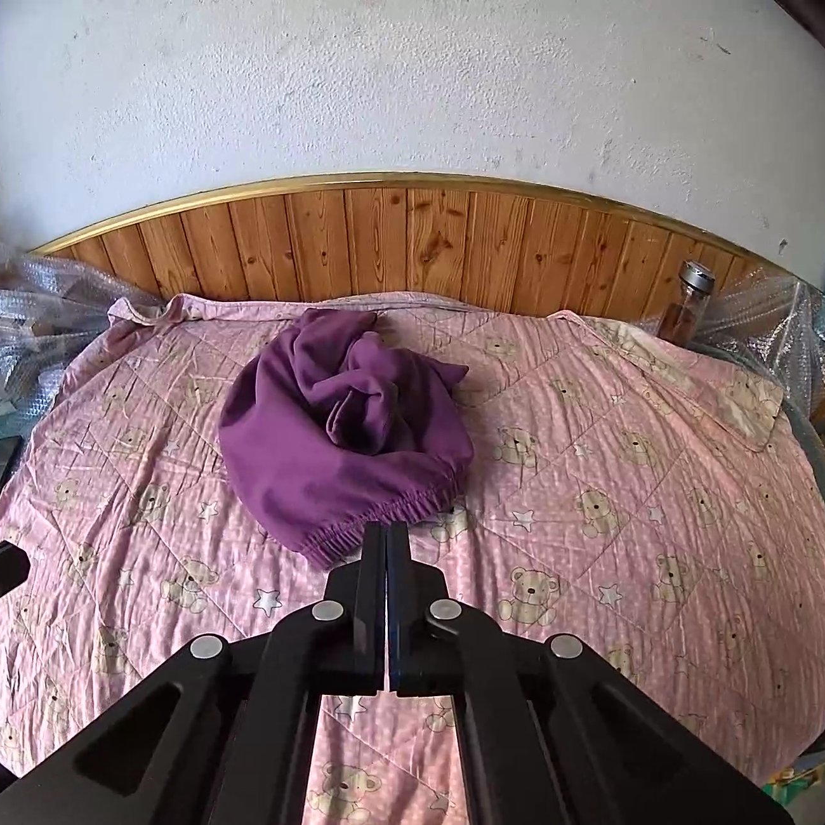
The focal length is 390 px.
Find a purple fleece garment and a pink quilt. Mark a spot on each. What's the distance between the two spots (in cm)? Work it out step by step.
Purple fleece garment: at (340, 431), depth ≈ 35.0 cm
Pink quilt: at (643, 508), depth ≈ 37.2 cm
Difference in the image plane ≈ 34.9 cm
Depth difference = 37.2 - 35.0 = 2.2 cm
Straight-line distance = sqrt(difference in the image plane^2 + depth difference^2) = sqrt(34.9^2 + 2.2^2) = 35.0 cm
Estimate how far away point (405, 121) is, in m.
0.40
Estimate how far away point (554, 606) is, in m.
0.32
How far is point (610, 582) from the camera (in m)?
0.32
